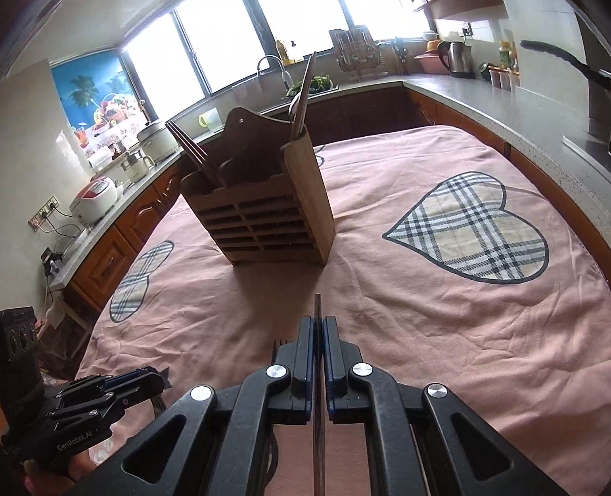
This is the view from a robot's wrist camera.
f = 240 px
What depth would a depth sensor at the camera report for pixel column 201, row 252 in cm? Digits only.

38.0

how far is pixel column 428, row 165 from pixel column 443, row 203 in real life
Answer in cm. Digits only.

11.9

Verify: pixel column 249, row 69 has smaller depth from the camera than pixel column 117, row 241. (Y/N)

N

Tell me if pixel column 443, row 203 is farther away than pixel column 168, row 369. (Y/N)

Y

How much distance separates the camera from pixel column 428, row 165 in cm? Digits only.

35.7

I'd like the distance from the camera to pixel column 315, row 242. Answer in cm. Digits only.

25.4

